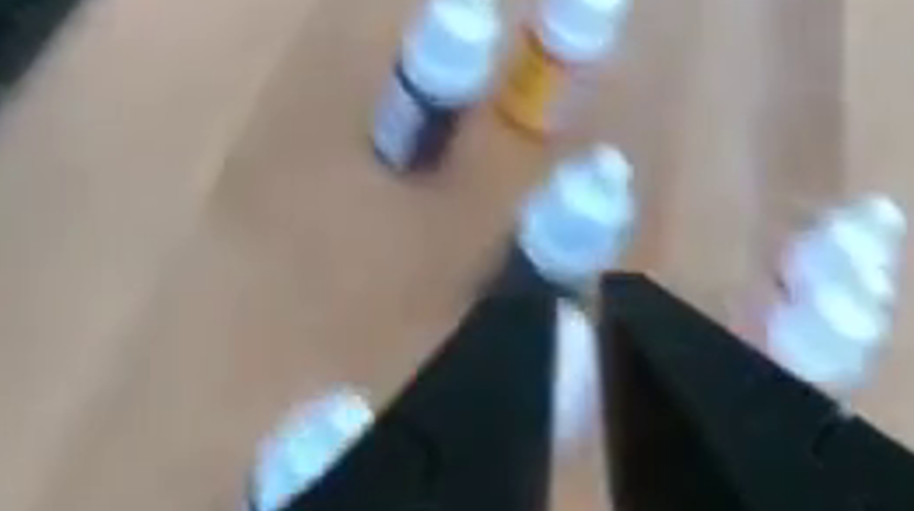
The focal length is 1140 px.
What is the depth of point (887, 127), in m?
0.31
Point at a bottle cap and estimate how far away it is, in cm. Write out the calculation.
Pixel: (579, 215)
Edge pixels: (534, 265), (629, 171)
Apparent size = sqrt((629 - 534)^2 + (265 - 171)^2) = 134 px
Actual size: about 2.5 cm
Distance from the camera = focal length * actual size / apparent size = 1140 * 2.5 / 134 = 21.3 cm
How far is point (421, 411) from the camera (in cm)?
7.5
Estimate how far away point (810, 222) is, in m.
0.27
